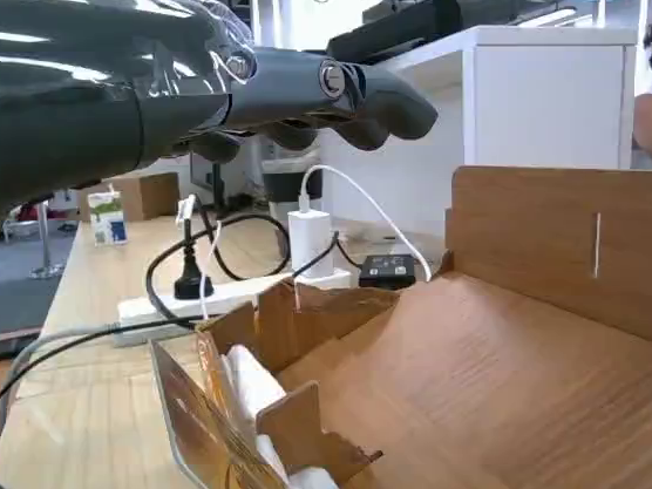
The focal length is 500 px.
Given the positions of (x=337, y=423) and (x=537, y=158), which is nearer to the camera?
(x=337, y=423)

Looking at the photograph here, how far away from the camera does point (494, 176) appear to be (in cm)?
25.4

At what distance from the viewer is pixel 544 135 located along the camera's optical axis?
491mm

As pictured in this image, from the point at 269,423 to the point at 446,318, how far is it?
0.121m

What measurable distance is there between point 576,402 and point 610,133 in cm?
43.1

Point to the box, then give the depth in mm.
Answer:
(544, 377), 189 mm

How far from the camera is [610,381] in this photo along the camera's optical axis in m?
0.176

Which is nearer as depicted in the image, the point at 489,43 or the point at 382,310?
the point at 382,310

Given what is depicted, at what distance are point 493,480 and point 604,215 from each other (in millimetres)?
111

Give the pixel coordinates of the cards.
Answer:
(222,446)

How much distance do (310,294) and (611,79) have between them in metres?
0.420

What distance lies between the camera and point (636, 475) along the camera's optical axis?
0.140m

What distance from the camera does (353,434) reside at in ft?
0.639

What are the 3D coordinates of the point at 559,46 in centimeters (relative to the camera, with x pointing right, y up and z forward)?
(21.8, 18.5, 48.4)

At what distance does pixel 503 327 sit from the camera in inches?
8.95

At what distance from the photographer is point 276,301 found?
0.262 meters

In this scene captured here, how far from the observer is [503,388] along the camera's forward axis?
0.190 metres

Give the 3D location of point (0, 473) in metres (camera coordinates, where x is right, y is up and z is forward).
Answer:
(-0.172, -0.121, 0.251)

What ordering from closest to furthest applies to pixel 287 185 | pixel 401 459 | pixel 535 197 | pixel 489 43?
pixel 401 459 → pixel 535 197 → pixel 489 43 → pixel 287 185
